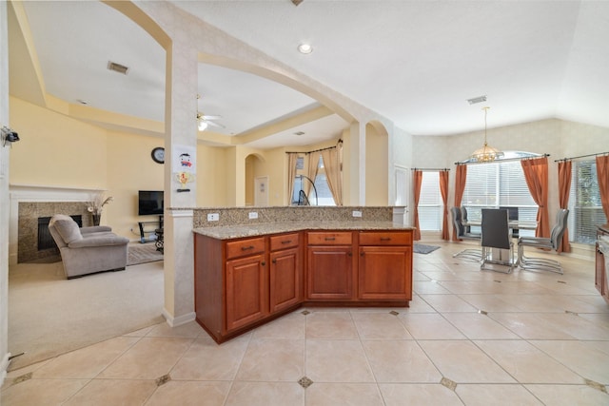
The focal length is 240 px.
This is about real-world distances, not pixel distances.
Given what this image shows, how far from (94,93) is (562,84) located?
7.64 metres

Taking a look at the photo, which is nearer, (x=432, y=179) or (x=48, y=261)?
(x=48, y=261)

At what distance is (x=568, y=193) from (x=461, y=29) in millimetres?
4749

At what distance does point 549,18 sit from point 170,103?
3683mm

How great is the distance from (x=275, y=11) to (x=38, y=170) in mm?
5358

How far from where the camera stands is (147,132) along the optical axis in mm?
5754

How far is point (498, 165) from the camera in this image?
19.3ft

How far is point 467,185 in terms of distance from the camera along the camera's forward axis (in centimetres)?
625

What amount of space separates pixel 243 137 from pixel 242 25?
4780 millimetres

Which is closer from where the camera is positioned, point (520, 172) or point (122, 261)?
point (122, 261)

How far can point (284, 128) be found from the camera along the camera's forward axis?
218 inches

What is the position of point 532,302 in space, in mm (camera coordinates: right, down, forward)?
(2604, 1142, 2705)

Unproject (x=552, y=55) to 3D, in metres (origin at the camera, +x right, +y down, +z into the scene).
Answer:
(3.01, -1.79, 2.87)

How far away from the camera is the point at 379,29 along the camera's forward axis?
2.45 metres

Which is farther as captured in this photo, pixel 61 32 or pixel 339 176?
pixel 339 176

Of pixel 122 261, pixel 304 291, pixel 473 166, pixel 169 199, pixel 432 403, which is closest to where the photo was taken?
pixel 432 403

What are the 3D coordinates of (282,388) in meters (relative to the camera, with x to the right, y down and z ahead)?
(-0.14, 1.16, 1.48)

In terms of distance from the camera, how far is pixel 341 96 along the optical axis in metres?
3.79

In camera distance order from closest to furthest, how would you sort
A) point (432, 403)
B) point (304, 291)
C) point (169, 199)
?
point (432, 403) < point (169, 199) < point (304, 291)

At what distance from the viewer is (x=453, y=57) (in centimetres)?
294

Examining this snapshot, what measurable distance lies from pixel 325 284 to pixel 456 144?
5.94m

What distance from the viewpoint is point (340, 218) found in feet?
10.5

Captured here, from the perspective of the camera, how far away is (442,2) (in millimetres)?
2111
